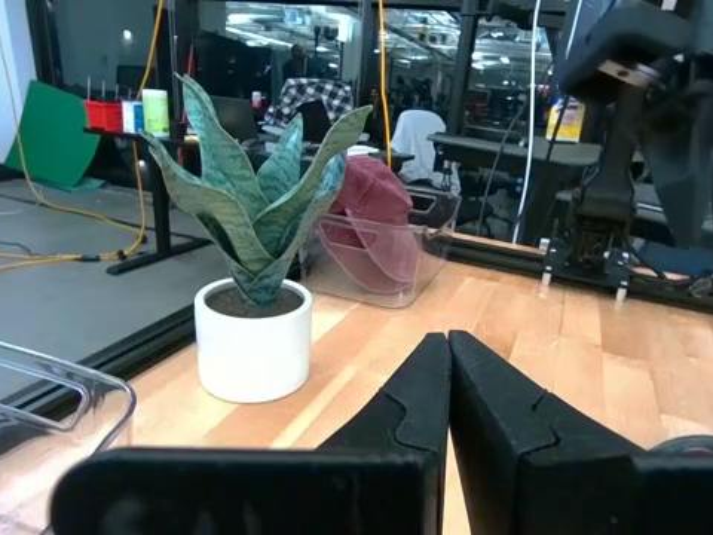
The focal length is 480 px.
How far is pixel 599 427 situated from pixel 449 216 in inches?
26.04

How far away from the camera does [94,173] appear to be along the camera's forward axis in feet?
13.812

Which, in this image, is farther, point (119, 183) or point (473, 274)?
point (119, 183)

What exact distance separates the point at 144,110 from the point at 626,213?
236.2cm

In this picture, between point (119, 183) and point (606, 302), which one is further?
point (119, 183)

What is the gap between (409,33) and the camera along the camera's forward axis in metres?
4.004

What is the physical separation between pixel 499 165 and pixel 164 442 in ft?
3.290

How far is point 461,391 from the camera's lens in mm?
83

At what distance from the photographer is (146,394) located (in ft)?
1.317

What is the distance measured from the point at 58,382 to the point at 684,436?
502 mm

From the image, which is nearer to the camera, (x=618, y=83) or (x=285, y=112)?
(x=618, y=83)

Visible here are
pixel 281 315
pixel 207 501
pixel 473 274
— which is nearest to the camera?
pixel 207 501

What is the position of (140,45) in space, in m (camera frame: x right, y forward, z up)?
(-1.878, 4.369, 1.944)

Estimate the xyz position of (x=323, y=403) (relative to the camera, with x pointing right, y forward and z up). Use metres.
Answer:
(-0.027, 0.404, -0.114)

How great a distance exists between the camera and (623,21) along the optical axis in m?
0.233

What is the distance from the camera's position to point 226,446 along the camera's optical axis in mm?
349

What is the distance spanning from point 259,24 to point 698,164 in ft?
14.109

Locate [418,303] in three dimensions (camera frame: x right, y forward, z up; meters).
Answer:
(0.079, 0.600, -0.046)

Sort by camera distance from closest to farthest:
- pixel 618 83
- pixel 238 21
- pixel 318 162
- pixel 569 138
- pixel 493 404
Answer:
pixel 493 404
pixel 618 83
pixel 318 162
pixel 569 138
pixel 238 21

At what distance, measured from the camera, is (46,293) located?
8.179ft

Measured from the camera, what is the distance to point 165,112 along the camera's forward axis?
7.923ft

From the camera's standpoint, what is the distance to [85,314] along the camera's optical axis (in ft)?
7.614

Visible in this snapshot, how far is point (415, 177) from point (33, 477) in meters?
1.923
